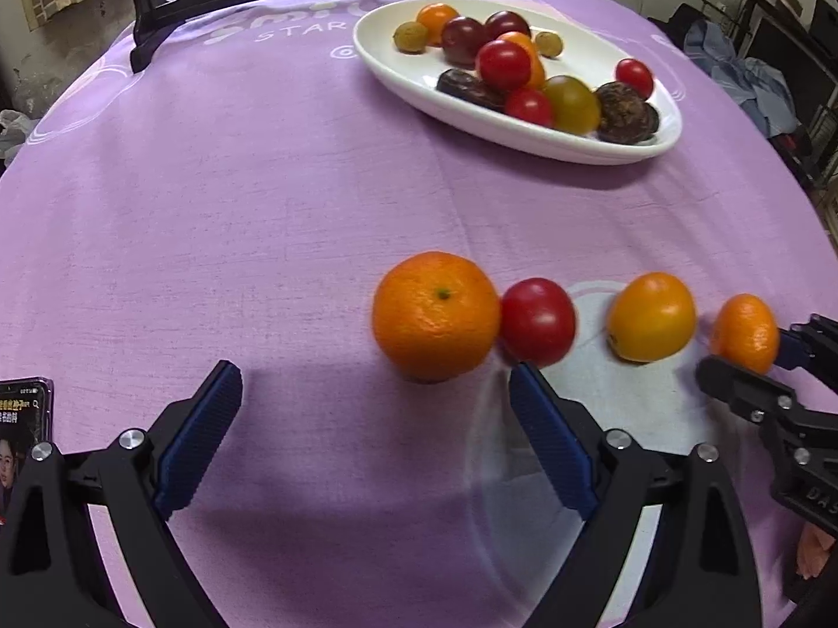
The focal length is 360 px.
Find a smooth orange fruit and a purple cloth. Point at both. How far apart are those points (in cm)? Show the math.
Smooth orange fruit: at (436, 307), depth ≈ 10.6 cm
Purple cloth: at (222, 202), depth ≈ 17.0 cm
Gap across the image ≈ 10.7 cm
Depth gap = 17.0 - 10.6 = 6.4 cm
Straight-line distance = √(gap across the image² + depth gap²) = √(10.7² + 6.4²) = 12.5 cm
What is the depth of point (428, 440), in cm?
11.3
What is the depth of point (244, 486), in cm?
10.3
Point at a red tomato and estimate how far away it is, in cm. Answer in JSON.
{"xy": [540, 318], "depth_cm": 11.1}
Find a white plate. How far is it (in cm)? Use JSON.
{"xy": [589, 57], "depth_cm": 24.9}
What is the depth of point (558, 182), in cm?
17.5
